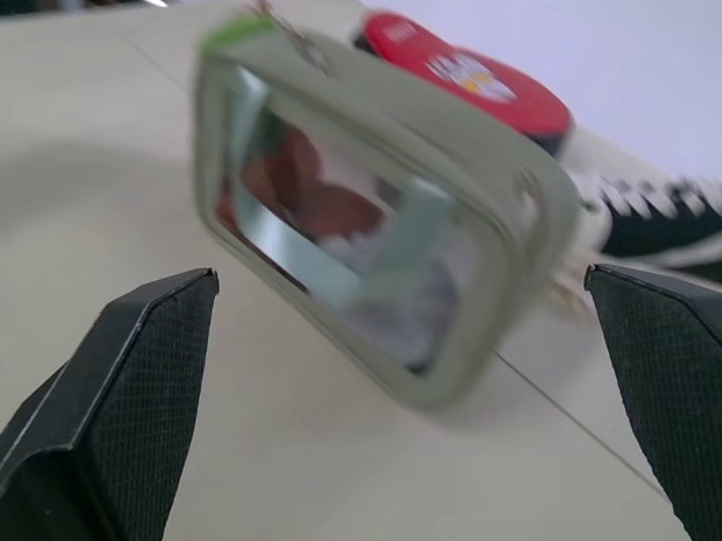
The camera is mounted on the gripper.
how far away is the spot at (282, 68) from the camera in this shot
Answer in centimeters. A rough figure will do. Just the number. 32
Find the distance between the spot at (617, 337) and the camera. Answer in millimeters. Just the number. 93
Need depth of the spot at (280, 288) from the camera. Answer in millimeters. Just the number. 385
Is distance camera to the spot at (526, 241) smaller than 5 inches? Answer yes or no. no
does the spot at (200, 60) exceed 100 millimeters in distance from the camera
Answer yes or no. yes
